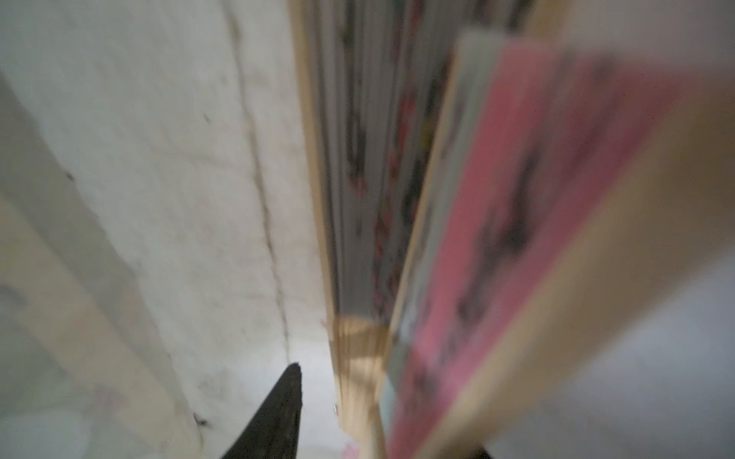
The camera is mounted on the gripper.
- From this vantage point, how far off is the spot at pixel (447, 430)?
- 6.6 cm.
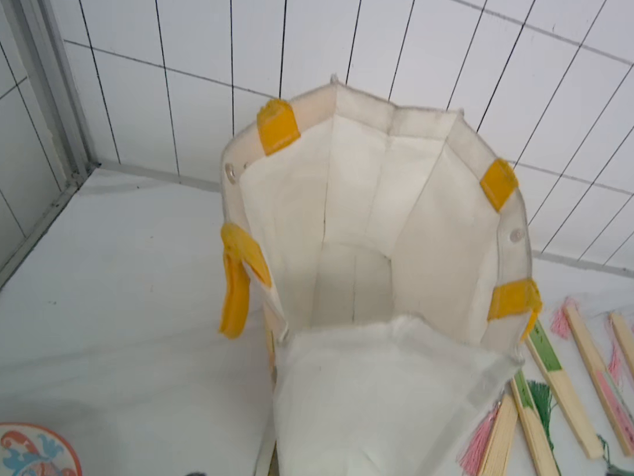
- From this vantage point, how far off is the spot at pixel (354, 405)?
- 25.7 cm.
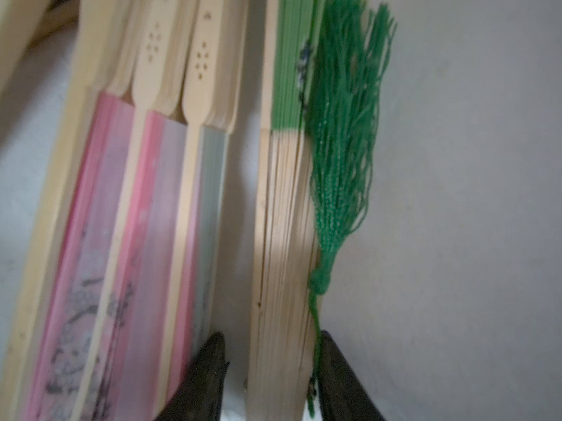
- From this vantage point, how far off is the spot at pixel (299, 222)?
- 8.2 cm.
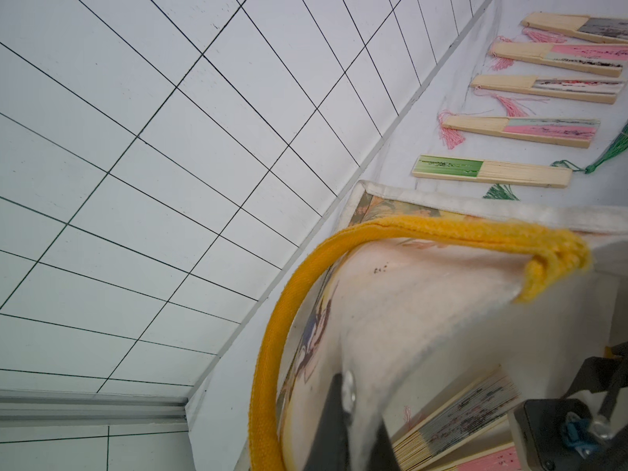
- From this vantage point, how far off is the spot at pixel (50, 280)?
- 39.0 cm.
